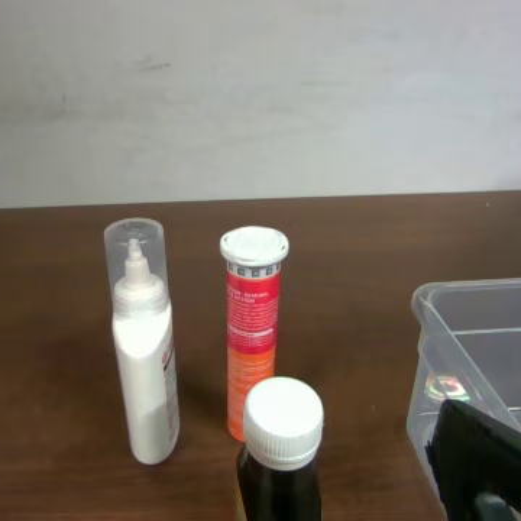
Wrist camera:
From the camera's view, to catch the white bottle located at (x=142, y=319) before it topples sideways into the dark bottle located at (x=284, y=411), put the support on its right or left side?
Right
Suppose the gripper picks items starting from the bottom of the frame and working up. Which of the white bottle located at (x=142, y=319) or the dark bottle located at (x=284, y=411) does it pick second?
The white bottle
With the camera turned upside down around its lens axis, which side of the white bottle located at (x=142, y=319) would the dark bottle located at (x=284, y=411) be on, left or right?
Left
